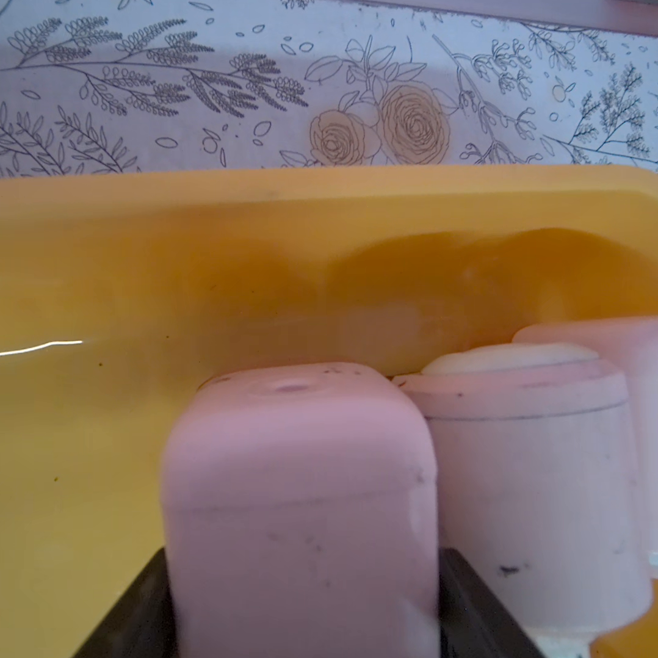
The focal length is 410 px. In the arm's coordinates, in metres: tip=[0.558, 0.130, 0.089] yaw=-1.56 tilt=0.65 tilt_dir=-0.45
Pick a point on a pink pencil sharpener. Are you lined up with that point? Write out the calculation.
Pink pencil sharpener: at (303, 490)
Spot straight below the gripper: (302, 577)
Error right in the image ≈ -0.009 m
Error up in the image ≈ 0.025 m
Image right, in the arm's axes = (cos(yaw), sin(yaw)) = (cos(-1.56), sin(-1.56)) = (0.011, -1.000)
Image up, in the arm's axes = (-sin(yaw), cos(yaw)) = (1.000, 0.011)
Move = error right × image right + error up × image up = -0.009 × (0.011, -1.000) + 0.025 × (1.000, 0.011) = (0.025, 0.009) m
Goal = tip + move = (0.558, 0.130) + (0.025, 0.009) = (0.583, 0.139) m
Distance to move = √(0.025² + 0.009²) = 0.027 m
Lined up (within 0.02 m)? 0.027 ≥ 0.02, so no
